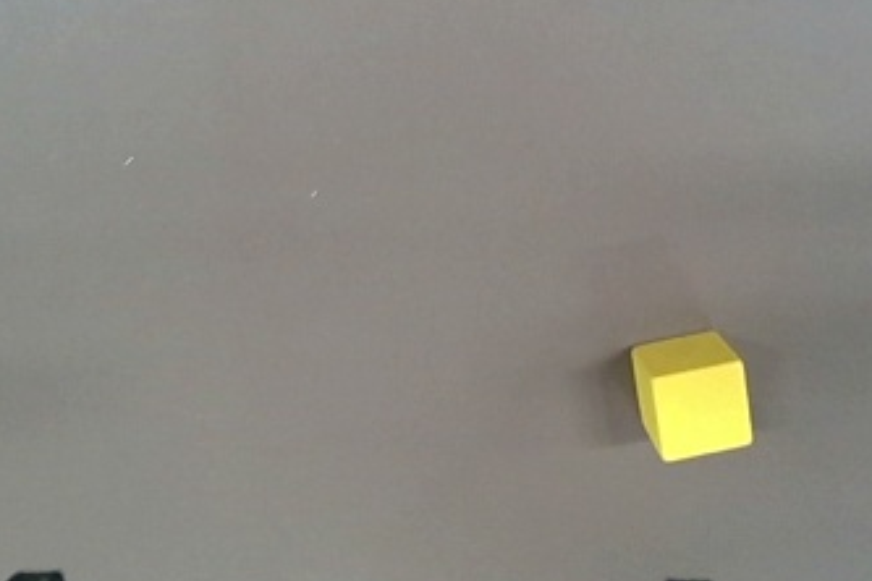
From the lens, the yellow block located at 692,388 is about 52.8 cm away.
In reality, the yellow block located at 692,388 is 5.6 cm wide.
